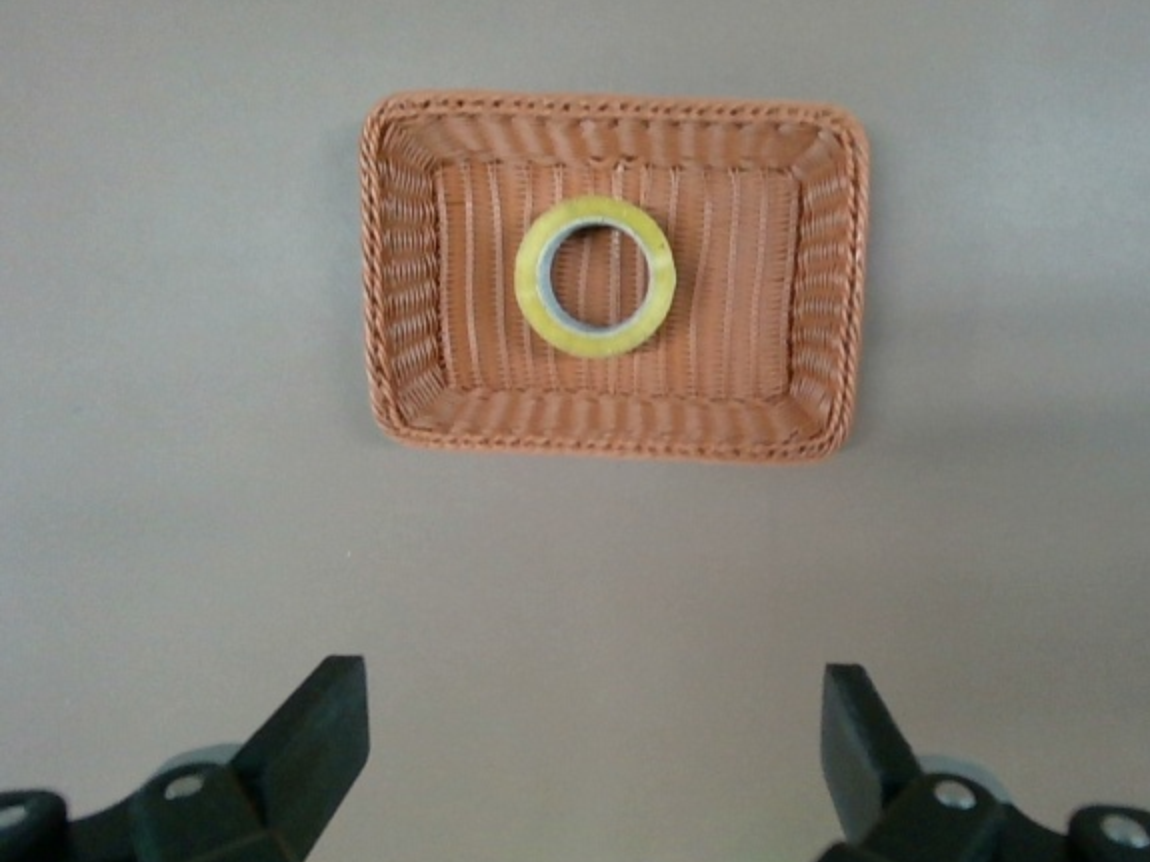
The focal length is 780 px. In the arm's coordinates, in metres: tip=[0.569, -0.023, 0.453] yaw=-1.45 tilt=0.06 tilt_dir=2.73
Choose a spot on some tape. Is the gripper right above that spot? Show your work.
Tape: at (581, 339)
Where the gripper would land: (651, 412)
Error right in the picture ≈ -0.049 m
Error up in the picture ≈ 0.058 m
Picture right, in the arm's axes = (cos(yaw), sin(yaw)) = (cos(-1.45), sin(-1.45)) = (0.121, -0.993)
Picture up, in the arm's axes = (-sin(yaw), cos(yaw)) = (0.993, 0.121)
Move = error right × picture right + error up × picture up = -0.049 × (0.121, -0.993) + 0.058 × (0.993, 0.121) = (0.052, 0.056) m
Target = tip + move = (0.569, -0.023) + (0.052, 0.056) = (0.621, 0.033) m
Length of the move = √(0.052² + 0.056²) = 0.076 m
Lined up (within 0.02 m)? 0.076 ≥ 0.02, so no
